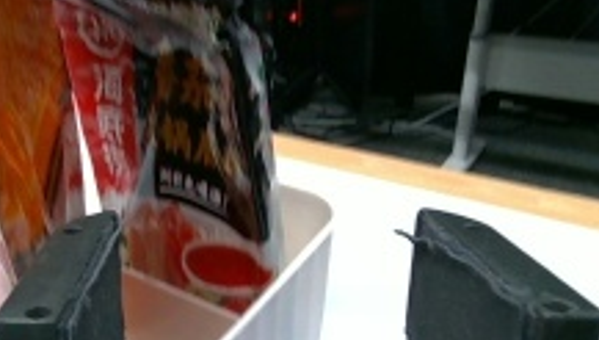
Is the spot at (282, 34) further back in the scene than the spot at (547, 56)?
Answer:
yep
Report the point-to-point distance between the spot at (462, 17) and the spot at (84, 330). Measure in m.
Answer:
2.12m
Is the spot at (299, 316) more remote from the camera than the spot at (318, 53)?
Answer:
nope
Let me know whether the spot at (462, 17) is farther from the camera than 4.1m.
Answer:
nope
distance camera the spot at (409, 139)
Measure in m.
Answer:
2.01m
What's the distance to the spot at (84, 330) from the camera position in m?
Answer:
0.07m
